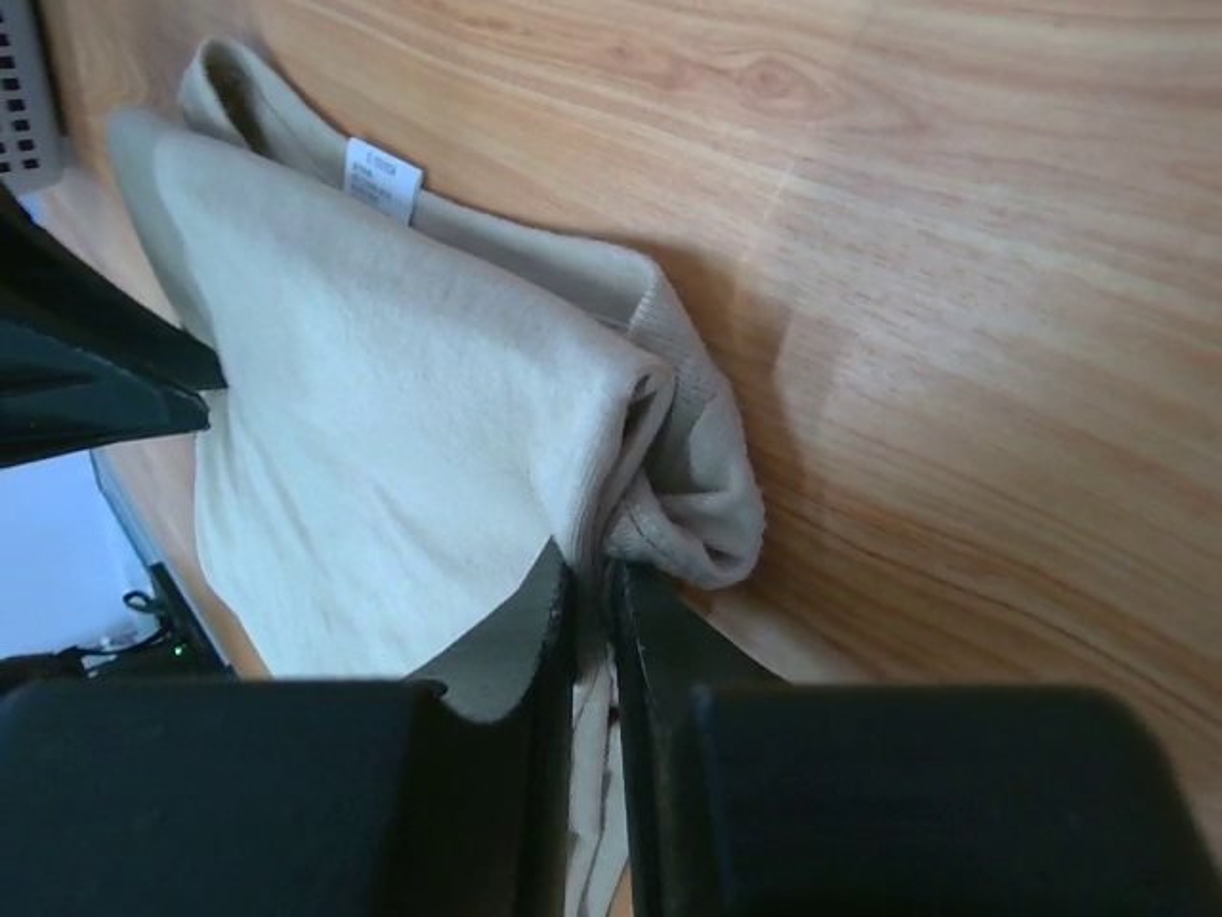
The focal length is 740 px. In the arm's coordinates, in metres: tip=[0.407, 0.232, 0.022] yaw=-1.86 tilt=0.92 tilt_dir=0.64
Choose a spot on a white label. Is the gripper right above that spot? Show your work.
White label: at (379, 180)
Spot straight below the gripper: (620, 546)
Gap right in the picture ≈ -0.076 m
Gap up in the picture ≈ 0.071 m
Picture right, in the arm's axes = (cos(yaw), sin(yaw)) = (cos(-1.86), sin(-1.86)) = (-0.285, -0.958)
Picture up, in the arm's axes = (-sin(yaw), cos(yaw)) = (0.958, -0.285)
Move = gap right × picture right + gap up × picture up = -0.076 × (-0.285, -0.958) + 0.071 × (0.958, -0.285) = (0.090, 0.053) m
Goal = tip + move = (0.407, 0.232) + (0.090, 0.053) = (0.497, 0.285) m
Length of the move = √(0.090² + 0.053²) = 0.104 m
Lined up (within 0.02 m)? 0.104 ≥ 0.02, so no
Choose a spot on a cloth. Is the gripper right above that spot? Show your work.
Cloth: at (468, 386)
Spot straight below the gripper: (620, 546)
Gap right in the picture ≈ -0.021 m
Gap up in the picture ≈ 0.033 m
Picture right, in the arm's axes = (cos(yaw), sin(yaw)) = (cos(-1.86), sin(-1.86)) = (-0.285, -0.958)
Picture up, in the arm's axes = (-sin(yaw), cos(yaw)) = (0.958, -0.285)
Move = gap right × picture right + gap up × picture up = -0.021 × (-0.285, -0.958) + 0.033 × (0.958, -0.285) = (0.038, 0.011) m
Goal = tip + move = (0.407, 0.232) + (0.038, 0.011) = (0.445, 0.243) m
Length of the move = √(0.038² + 0.011²) = 0.040 m
Lined up (within 0.02 m)? 0.040 ≥ 0.02, so no
